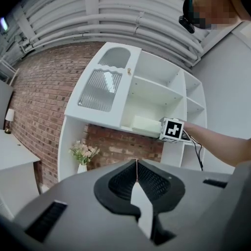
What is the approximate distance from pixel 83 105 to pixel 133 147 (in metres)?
0.507

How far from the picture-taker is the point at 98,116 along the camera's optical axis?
34.4 cm

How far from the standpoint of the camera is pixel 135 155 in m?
0.643

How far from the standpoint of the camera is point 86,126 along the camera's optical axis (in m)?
0.641

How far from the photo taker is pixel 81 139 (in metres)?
0.562

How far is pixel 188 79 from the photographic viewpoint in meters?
0.510

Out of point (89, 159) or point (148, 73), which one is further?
point (148, 73)

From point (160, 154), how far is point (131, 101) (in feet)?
1.916

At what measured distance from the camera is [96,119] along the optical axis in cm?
34.2

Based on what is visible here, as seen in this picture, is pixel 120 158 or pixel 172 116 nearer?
pixel 172 116

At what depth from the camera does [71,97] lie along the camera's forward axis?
1.137ft

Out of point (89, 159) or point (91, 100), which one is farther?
point (89, 159)

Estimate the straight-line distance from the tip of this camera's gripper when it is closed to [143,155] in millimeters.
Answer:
605

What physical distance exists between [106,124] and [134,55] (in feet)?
1.649

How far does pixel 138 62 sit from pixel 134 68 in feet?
0.973

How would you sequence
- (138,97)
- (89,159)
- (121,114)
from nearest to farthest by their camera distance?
(121,114) < (89,159) < (138,97)

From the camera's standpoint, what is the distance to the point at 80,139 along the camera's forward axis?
0.538 metres

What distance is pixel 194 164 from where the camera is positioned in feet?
1.411

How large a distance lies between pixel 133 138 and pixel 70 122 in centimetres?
49.6

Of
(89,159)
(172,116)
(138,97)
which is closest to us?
(89,159)

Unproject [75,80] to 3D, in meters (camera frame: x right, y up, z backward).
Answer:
(-0.573, 0.493, -0.693)

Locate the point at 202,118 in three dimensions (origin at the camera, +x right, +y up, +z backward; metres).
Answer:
(0.676, 0.058, -0.449)

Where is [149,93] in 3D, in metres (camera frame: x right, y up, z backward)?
(0.179, 0.246, -0.512)

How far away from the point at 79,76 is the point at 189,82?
122.3 cm

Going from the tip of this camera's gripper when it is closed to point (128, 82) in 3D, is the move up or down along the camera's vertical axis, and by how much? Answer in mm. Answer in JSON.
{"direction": "up", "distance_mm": 284}

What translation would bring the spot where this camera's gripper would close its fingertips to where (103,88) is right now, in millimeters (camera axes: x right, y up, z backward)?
(-145, 248, -262)

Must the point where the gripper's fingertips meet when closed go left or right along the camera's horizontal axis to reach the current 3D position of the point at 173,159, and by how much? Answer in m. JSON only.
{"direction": "right", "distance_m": 0.304}
